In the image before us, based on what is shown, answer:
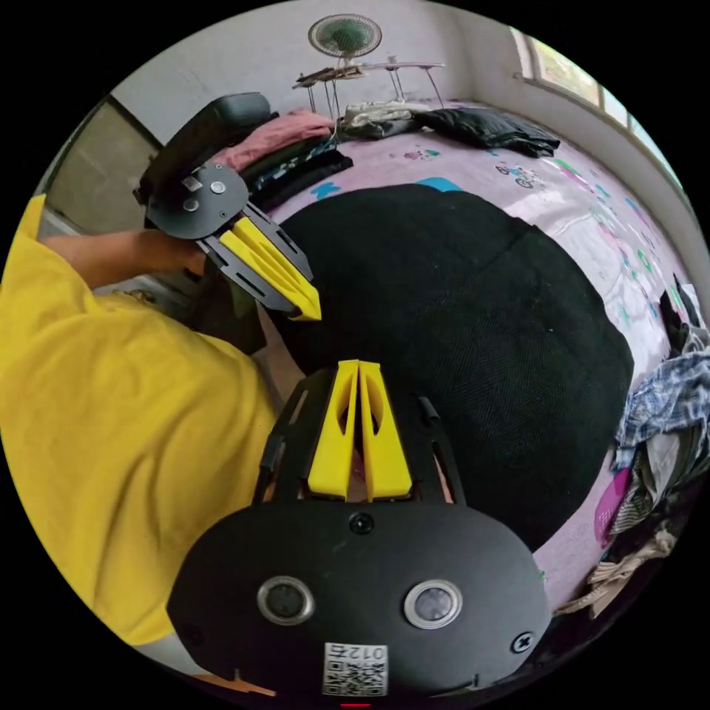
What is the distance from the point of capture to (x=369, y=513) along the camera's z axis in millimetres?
46

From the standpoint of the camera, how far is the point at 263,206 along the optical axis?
65.7 cm

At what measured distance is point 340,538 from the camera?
4.1cm

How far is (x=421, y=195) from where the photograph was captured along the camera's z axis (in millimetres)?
384

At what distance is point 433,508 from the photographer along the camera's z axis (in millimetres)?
46

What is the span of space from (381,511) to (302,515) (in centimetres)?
2.1

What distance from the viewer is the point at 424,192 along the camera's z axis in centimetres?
39.7

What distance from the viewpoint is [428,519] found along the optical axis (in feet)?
0.143

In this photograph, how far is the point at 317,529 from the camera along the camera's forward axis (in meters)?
0.042

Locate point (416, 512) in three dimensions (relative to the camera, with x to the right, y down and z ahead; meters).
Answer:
(0.016, 0.040, 0.046)

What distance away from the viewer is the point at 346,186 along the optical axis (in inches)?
24.94

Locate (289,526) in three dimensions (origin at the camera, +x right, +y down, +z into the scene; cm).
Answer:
(-1.7, 4.3, 4.2)

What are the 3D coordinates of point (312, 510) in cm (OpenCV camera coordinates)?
(-1.2, 4.0, 4.6)
